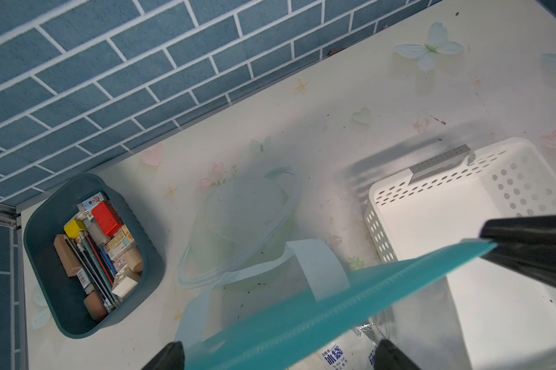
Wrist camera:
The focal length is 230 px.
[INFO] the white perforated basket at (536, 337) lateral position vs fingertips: 13 inches right
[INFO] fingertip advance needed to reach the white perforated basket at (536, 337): 5 inches
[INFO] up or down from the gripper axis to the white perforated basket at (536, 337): down
